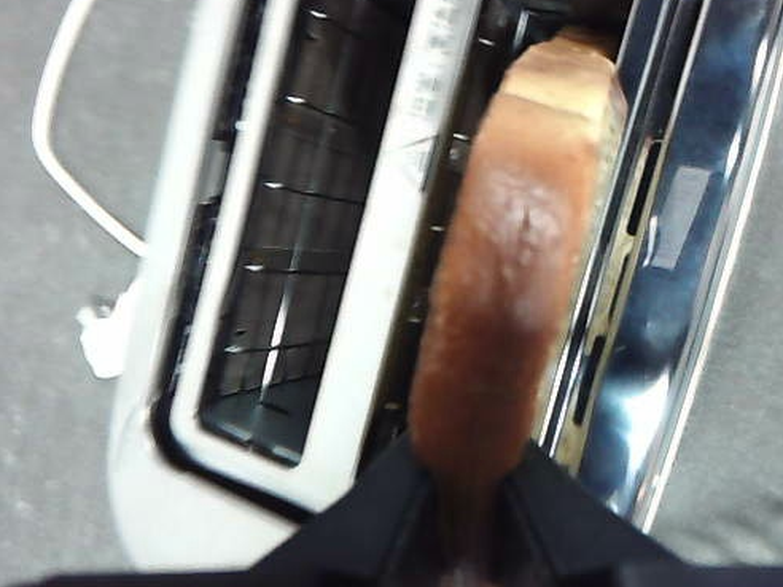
The bread width (centimeters)?

Close to 1.8 cm.

Camera-wise, the bread or the toaster, which is closer?

The bread is nearer.

